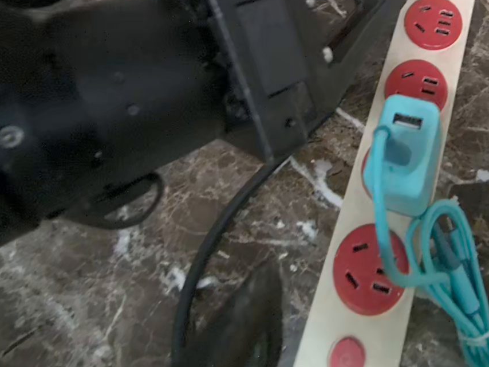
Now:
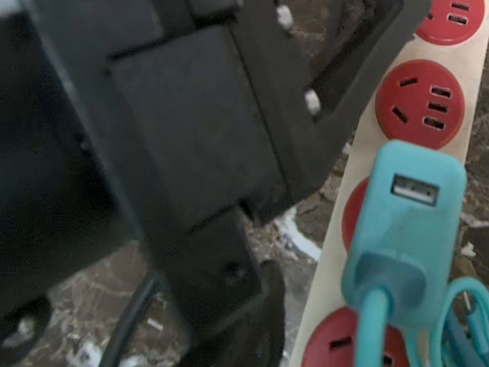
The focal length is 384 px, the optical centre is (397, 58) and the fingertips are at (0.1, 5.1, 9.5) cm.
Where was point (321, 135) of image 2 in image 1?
[333, 75]
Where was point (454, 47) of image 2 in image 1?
[440, 51]
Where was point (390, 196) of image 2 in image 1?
[392, 124]
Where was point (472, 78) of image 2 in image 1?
[452, 72]
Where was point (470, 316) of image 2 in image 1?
[451, 233]
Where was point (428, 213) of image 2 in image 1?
[415, 133]
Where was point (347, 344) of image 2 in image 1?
[365, 249]
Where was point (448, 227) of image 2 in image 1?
[427, 141]
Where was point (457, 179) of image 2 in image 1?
[434, 115]
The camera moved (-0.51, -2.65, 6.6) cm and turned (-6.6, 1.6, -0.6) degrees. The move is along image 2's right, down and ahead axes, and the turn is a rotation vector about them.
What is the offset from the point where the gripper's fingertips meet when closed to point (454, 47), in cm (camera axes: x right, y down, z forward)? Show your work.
Match in image 1: (440, 51)
Lens distortion: small
Without the rotation = (440, 51) rotated by (6.6, -1.6, 0.6) degrees = (430, 7)
Shift in y = 7 - 47 = -40 px
Pixels from centre = 7 - 58 = -51 px
Depth = (focal length × move down - pixels from centre × move ahead) / shift = (384 × (-2.65) - (-51) × 6.6) / (-40) = (-1017.6 - (-336.6)) / (-40) = -681 / (-40) = 17.0 cm
Right of the camera = (x - centre x) × depth / focal length = (454 - 397) × 17.0 / 384 = 2.5 cm
Down from the camera = (y - centre y) × depth / focal length = (47 - 58) × 17.0 / 384 = -0.5 cm
From the fingertips = (right, down, depth) - fingertips = (2.5, -0.5, 17.0) - (0.1, 5.1, 9.5) = (2.4, -5.6, 7.5) cm
Would the fingertips close on that exact spot? no
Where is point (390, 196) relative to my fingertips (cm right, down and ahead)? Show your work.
Match in image 1: (392, 124)
Lens distortion: small
Without the rotation = (392, 124) rotated by (6.6, -1.6, 0.6) degrees = (381, 79)
Shift in y = 79 - 196 = -117 px
Pixels from centre = 79 - 58 = 21 px
Depth = (focal length × move down - pixels from centre × move ahead) / shift = (384 × (-2.65) - 21 × 6.6) / (-117) = (-1017.6 - 138.6) / (-117) = -1156.2 / (-117) = 9.9 cm
Right of the camera ≈ -0.2 cm
Down from the camera ≈ 3.3 cm
From the fingertips = (right, down, depth) - fingertips = (-0.2, 3.3, 9.9) - (0.1, 5.1, 9.5) = (-0.3, -1.8, 0.4) cm
Would the fingertips close on that exact spot? maybe
